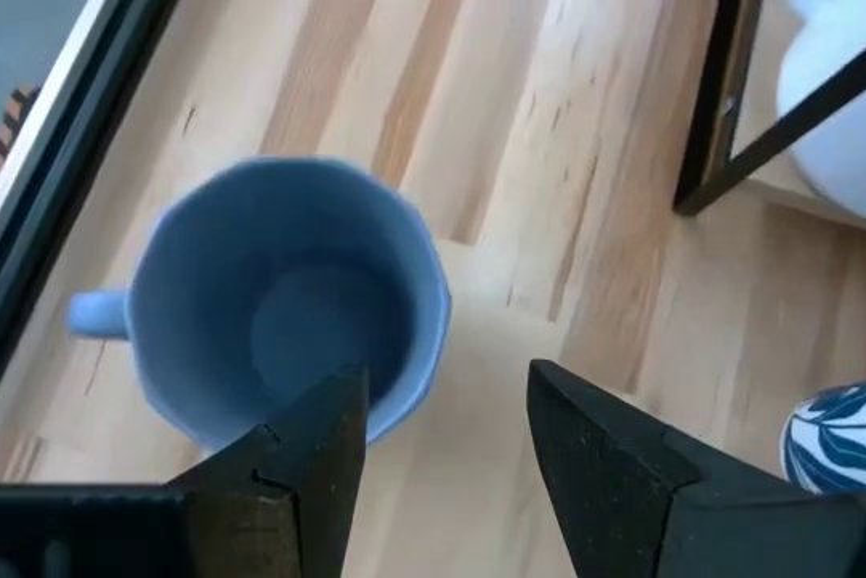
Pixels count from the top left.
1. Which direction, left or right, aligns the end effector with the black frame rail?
Left.
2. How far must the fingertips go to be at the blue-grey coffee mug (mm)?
98 mm.
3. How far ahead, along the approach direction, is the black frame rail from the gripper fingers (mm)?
124 mm.
